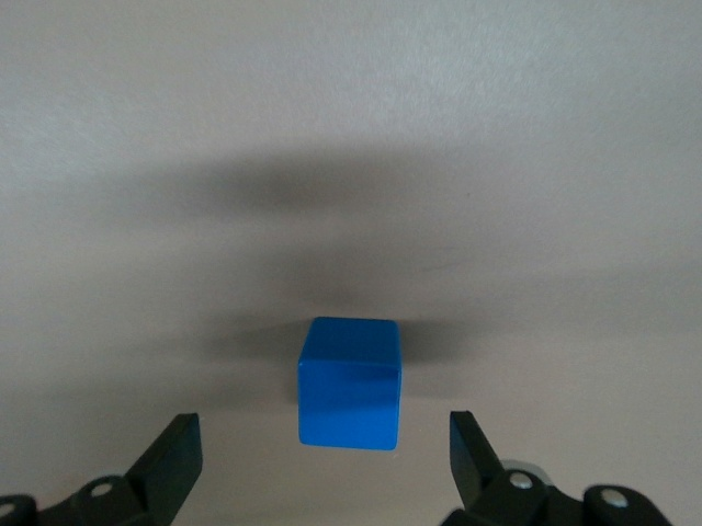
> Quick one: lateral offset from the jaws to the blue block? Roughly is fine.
Right 10 mm
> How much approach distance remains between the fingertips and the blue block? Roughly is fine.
Approximately 43 mm
